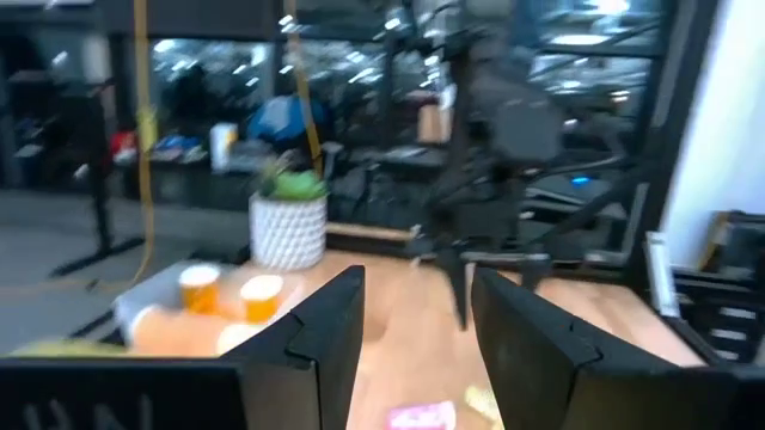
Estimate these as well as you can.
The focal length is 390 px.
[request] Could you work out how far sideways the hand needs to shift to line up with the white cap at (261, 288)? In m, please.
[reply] left 0.167 meters
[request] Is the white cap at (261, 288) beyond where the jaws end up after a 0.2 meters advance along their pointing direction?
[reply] yep
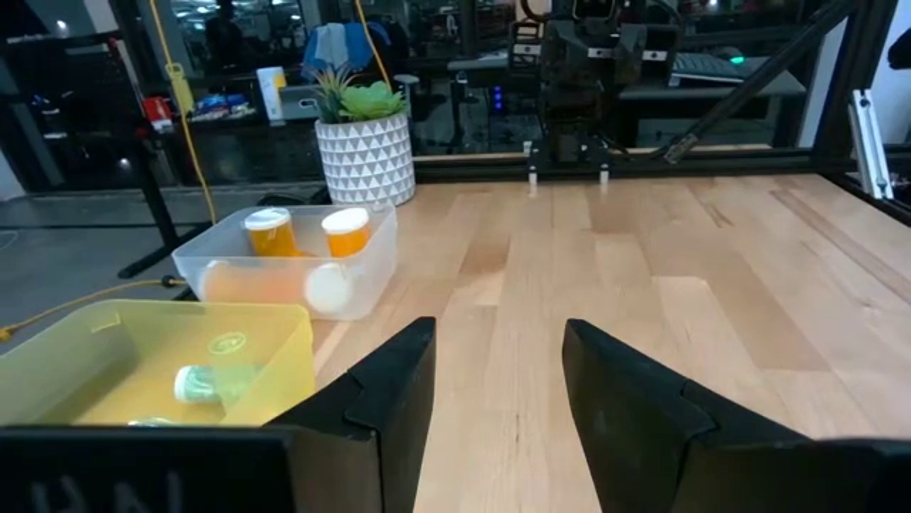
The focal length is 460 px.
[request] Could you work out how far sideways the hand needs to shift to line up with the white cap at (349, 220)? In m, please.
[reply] left 0.120 meters
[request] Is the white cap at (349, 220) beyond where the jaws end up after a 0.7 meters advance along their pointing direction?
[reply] nope
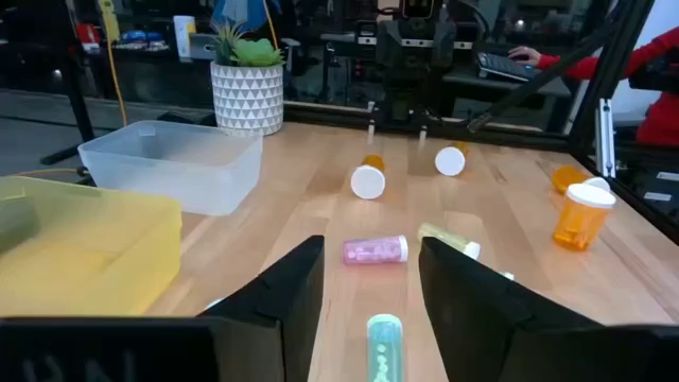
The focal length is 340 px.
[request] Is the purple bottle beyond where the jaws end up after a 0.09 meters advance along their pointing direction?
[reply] yep
